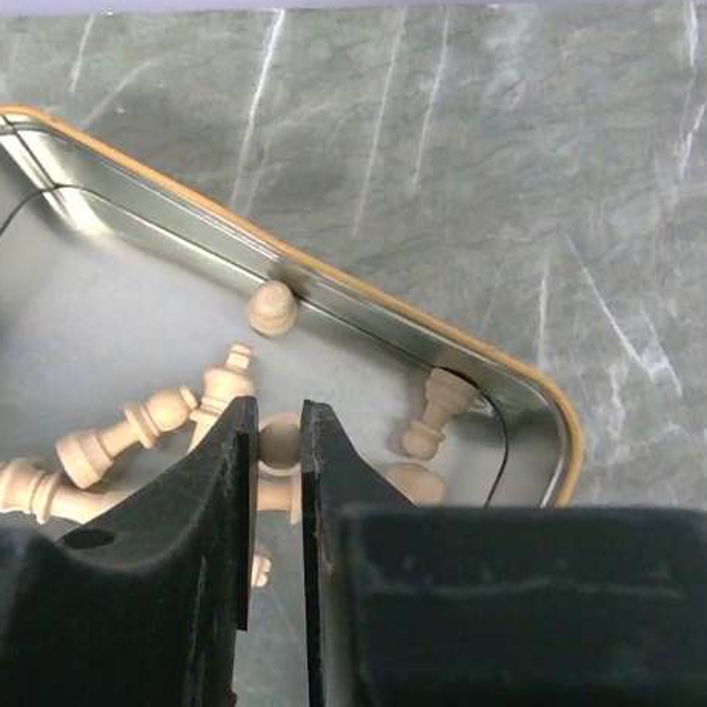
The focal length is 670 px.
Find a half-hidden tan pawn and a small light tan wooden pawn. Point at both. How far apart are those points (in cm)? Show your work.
Half-hidden tan pawn: pixel (88, 449), depth ≈ 19.6 cm
Small light tan wooden pawn: pixel (272, 306), depth ≈ 19.9 cm
Offset in the image plane ≈ 6.9 cm
Depth offset = 19.9 - 19.6 = 0.3 cm
Straight-line distance = sqrt(offset in the image plane^2 + depth offset^2) = sqrt(6.9^2 + 0.3^2) = 6.9 cm
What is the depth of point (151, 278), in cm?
22.1
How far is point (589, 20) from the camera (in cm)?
25.5
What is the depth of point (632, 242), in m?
0.241
